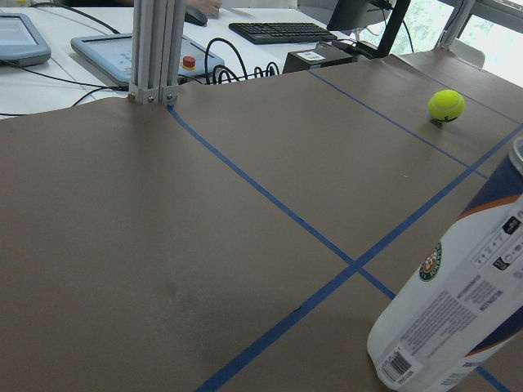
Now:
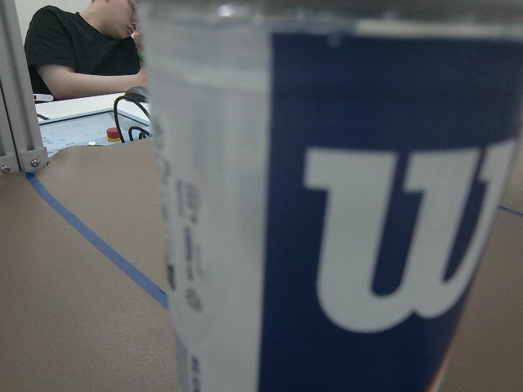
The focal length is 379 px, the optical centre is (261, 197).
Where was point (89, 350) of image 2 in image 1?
[271, 249]
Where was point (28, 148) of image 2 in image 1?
[167, 83]
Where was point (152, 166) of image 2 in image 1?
[254, 112]
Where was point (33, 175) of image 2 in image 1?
[171, 107]
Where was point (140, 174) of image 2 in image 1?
[248, 119]
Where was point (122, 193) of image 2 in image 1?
[242, 135]
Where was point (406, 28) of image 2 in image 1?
out of view
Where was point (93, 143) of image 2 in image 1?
hidden
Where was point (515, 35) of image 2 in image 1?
out of view
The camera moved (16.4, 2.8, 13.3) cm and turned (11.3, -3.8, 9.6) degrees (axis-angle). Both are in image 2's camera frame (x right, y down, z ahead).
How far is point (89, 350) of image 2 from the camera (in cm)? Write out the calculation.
Same point in image 1: (271, 249)
Lens distortion: small
With the camera's turn undone = (271, 249) rotated by (-11.3, 3.8, -9.6) degrees = (313, 324)
Parallax in x = 313 - 89 = 224 px
Pixels from centre = 313 - 261 = 52 px
Depth = (focal length * move right - pixels from centre * move ahead) / parallax = (379 * 16.4 - 52 * 13.3) / 224 = (6215.6 - 691.6) / 224 = 5524 / 224 = 24.7 cm
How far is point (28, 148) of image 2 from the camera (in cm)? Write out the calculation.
Same point in image 1: (167, 83)
Lens distortion: small
With the camera's turn undone = (167, 83) rotated by (-11.3, 3.8, -9.6) degrees = (185, 176)
Parallax in x = 185 - 28 = 157 px
Pixels from centre = 185 - 261 = -76 px
Depth = (focal length * move right - pixels from centre * move ahead) / parallax = (379 * 16.4 - (-76) * 13.3) / 157 = (6215.6 - (-1010.8)) / 157 = 7226.4 / 157 = 46.0 cm
